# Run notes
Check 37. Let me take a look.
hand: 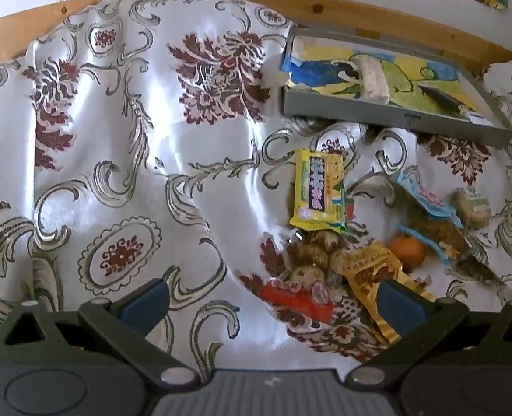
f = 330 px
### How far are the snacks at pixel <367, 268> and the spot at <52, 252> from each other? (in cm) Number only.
27.3

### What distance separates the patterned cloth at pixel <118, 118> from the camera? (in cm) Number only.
32.7

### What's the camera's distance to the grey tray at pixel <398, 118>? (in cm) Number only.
38.0

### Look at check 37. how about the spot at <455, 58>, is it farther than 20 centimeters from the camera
yes

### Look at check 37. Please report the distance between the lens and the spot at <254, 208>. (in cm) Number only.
30.8

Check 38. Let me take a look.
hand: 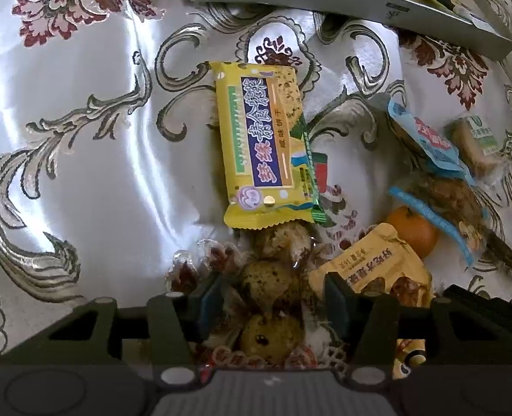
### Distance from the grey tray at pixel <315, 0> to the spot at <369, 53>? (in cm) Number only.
6.1

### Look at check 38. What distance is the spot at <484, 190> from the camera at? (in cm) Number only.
22.8

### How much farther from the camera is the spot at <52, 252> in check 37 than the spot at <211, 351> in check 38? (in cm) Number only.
8.9

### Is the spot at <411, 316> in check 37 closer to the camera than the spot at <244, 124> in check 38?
yes

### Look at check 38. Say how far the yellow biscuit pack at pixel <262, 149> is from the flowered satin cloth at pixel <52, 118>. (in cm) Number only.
12.2

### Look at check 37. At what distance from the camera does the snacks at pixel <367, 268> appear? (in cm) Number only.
28.0

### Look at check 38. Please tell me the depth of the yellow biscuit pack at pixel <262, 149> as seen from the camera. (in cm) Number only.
17.5

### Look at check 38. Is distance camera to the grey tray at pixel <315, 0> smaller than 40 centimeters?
yes

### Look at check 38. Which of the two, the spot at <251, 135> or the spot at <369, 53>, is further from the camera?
spot at <369, 53>

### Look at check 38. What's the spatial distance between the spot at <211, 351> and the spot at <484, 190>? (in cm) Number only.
24.8

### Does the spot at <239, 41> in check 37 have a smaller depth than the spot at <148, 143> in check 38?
no

